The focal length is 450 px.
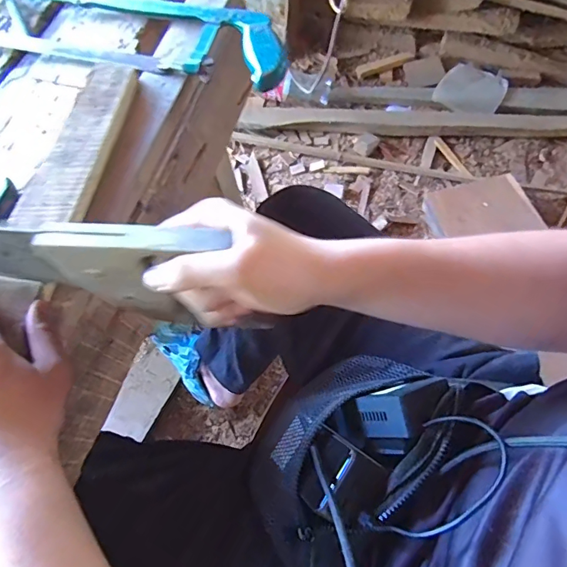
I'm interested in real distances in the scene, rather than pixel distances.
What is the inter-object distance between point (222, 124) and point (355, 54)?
1.13 meters

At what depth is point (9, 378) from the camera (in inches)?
11.20

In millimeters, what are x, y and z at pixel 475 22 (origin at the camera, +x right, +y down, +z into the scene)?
(579, -790, 1387)

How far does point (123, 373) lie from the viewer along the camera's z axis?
1.513ft

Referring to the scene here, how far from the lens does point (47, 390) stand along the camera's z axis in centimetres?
29.6

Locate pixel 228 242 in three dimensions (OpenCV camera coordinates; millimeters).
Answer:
(-34, -25, 272)

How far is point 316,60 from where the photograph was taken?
4.727 feet

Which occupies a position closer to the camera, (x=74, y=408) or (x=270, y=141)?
(x=74, y=408)

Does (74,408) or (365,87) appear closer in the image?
(74,408)

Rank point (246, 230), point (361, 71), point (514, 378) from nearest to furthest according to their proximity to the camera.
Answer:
point (246, 230)
point (514, 378)
point (361, 71)

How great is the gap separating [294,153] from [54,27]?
836mm

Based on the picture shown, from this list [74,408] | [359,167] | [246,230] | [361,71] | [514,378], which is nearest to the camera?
[246,230]

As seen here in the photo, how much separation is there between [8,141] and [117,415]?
2.082ft

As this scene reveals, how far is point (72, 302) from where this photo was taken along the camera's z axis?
36.9cm

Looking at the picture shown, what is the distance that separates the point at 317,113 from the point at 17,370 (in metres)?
1.24

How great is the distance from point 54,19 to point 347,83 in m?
1.04

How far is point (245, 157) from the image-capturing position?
132.9cm

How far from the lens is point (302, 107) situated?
4.497 feet

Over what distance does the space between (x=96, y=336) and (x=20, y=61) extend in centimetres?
35.1

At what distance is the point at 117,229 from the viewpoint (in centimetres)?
29.0

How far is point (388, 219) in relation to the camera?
1194mm

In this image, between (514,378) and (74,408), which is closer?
(74,408)

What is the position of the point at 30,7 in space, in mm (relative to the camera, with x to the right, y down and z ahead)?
(-317, -345, 553)
